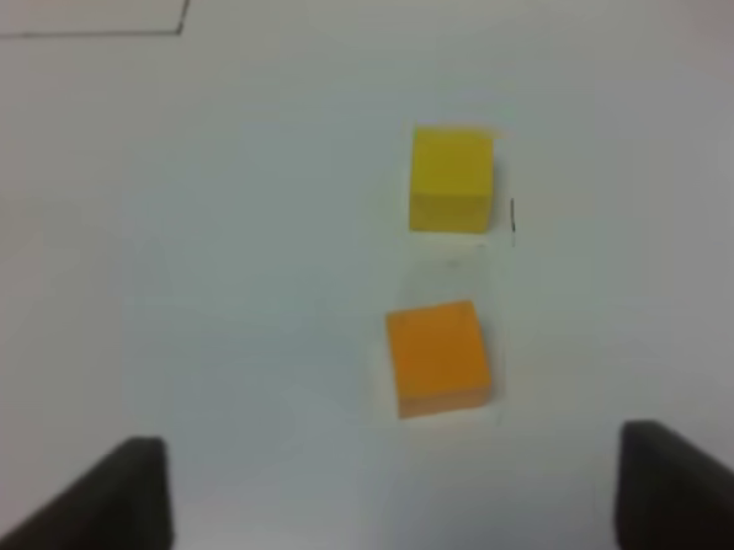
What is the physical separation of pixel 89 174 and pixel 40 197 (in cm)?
2.9

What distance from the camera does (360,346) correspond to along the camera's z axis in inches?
14.46

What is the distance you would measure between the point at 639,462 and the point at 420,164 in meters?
0.27

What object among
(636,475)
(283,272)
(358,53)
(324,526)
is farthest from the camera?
(358,53)

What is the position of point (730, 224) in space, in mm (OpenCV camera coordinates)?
(188, -26, 393)

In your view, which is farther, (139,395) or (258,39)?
(258,39)

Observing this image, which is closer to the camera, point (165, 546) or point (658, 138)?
point (165, 546)

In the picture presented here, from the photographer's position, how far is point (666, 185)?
40.5cm

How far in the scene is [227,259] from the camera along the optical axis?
39.2 centimetres

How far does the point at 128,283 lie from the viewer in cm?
38.7

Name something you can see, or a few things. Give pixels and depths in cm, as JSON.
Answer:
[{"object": "orange cube", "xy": [439, 357], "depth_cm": 32.5}, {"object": "yellow cube", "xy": [453, 180], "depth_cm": 36.5}]

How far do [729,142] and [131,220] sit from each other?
1.079 ft

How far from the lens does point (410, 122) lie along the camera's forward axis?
431 millimetres

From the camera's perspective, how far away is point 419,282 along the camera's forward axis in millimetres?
383

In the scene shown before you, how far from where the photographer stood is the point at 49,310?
38.2 cm

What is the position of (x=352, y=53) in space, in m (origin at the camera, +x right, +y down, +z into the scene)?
(-0.009, -0.135, 0.457)

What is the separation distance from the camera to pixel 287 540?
328 mm
